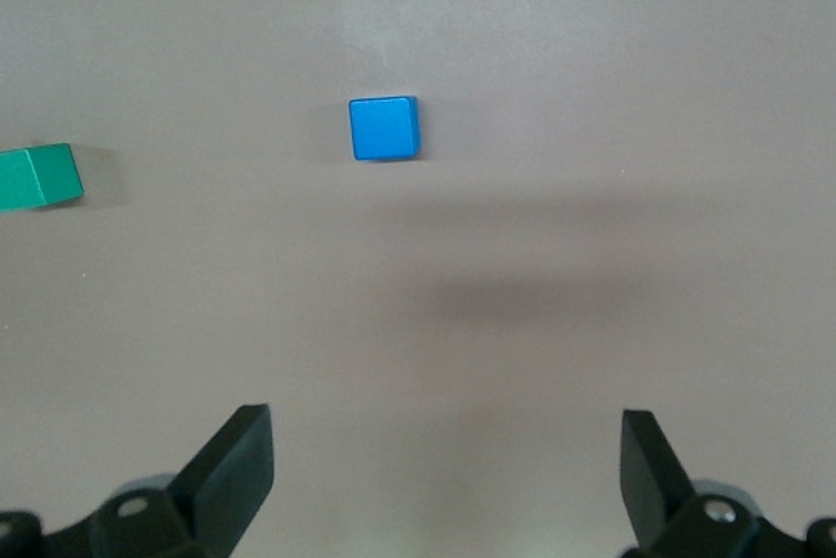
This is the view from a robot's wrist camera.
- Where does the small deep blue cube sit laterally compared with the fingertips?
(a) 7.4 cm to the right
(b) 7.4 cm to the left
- b
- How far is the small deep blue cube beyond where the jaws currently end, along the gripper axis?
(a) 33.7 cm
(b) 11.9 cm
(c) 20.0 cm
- a
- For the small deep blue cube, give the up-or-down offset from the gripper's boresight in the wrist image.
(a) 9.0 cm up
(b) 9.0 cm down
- a
